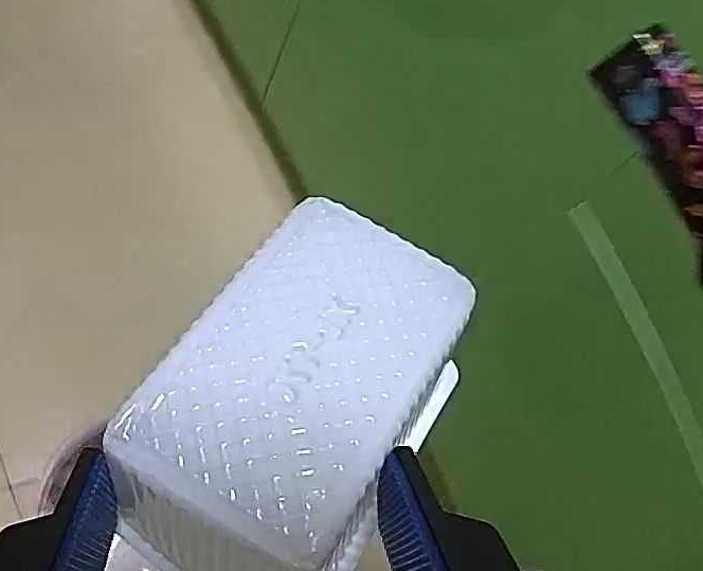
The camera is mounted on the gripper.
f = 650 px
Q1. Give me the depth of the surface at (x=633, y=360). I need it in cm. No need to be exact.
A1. 45 cm.

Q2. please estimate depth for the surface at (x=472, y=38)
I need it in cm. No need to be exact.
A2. 50 cm.

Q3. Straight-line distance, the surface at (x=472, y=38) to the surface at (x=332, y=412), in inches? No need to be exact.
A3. 18 in.

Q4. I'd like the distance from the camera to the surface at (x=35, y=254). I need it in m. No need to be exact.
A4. 0.74 m.

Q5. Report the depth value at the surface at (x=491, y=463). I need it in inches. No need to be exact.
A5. 26 in.

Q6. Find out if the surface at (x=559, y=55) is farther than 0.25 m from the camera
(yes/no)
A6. Yes.

